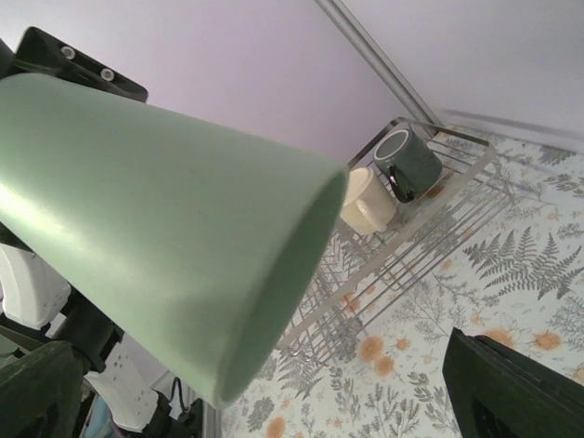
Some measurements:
Which side of the mint-green tumbler is the midpoint between the dark green-black mug and the mint-green tumbler, left or right? Answer: right
Would a small pan to the left move the mint-green tumbler closer to the edge of the picture? Answer: no
Is a leftward sweep from the image centre the one that risks meeting the dark green-black mug? Answer: no
A rangefinder aimed at the mint-green tumbler accidentally measured the dark green-black mug instead. Is the resulting reading for the mint-green tumbler too high or too low? Answer: too high
